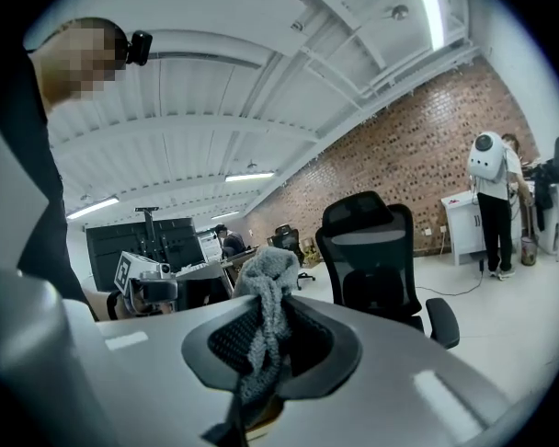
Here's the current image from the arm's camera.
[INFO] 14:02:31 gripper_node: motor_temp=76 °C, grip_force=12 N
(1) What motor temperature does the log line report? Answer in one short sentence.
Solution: The log line reports a motor temperature of 76 °C.
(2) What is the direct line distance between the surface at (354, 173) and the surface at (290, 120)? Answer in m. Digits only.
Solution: 1.51
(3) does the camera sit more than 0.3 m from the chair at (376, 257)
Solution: yes
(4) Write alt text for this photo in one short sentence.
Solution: A fisheye view from a gripper in an office with a brick wall, desks and people.
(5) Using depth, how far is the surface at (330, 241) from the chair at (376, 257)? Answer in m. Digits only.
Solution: 0.26
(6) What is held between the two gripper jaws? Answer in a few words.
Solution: a grey cloth
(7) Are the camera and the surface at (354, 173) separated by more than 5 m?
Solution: no
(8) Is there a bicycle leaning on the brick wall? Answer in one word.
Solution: No
